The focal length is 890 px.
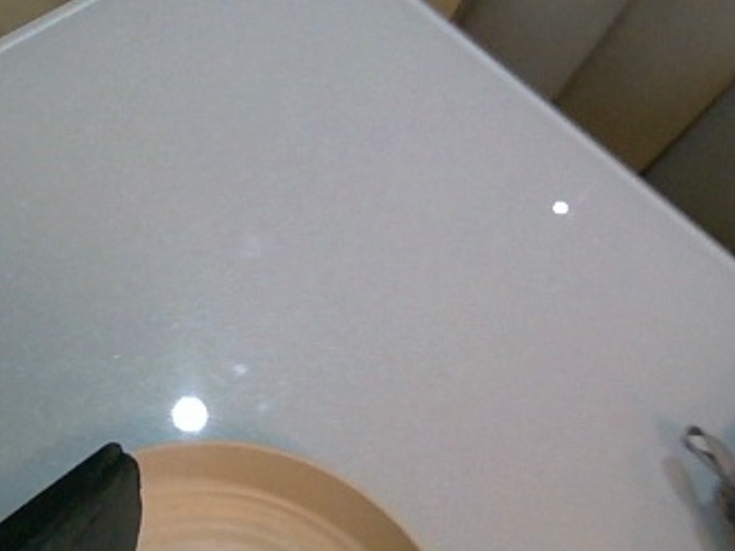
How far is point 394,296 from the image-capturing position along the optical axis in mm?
504

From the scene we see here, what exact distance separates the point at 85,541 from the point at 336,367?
376mm

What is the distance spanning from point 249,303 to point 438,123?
216 millimetres

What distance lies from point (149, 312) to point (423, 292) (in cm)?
15.9

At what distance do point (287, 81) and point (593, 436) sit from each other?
0.289 m

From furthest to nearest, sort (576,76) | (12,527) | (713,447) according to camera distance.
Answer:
(576,76)
(713,447)
(12,527)

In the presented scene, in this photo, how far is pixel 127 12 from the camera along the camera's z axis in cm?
54.0

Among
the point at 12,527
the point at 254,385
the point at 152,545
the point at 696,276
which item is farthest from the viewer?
the point at 696,276

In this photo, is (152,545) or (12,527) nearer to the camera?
(12,527)

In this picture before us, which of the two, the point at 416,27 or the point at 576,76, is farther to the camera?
the point at 576,76

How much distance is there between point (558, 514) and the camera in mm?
464

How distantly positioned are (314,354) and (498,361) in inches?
4.49

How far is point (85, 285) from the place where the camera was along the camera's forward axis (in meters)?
0.430

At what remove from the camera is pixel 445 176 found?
22.83 inches

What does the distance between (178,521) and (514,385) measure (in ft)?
0.695

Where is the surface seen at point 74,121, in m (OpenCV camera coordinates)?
(-0.155, -0.081, 0.480)

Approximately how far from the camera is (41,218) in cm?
44.0

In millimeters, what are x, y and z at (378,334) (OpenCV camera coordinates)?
(6, 32, 485)

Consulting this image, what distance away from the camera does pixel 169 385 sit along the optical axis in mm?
418

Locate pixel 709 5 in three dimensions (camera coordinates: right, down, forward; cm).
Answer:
(30.4, -24.0, 77.5)

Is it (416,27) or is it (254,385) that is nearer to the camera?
(254,385)

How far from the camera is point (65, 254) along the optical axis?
1.425 ft

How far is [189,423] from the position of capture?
1.348 ft
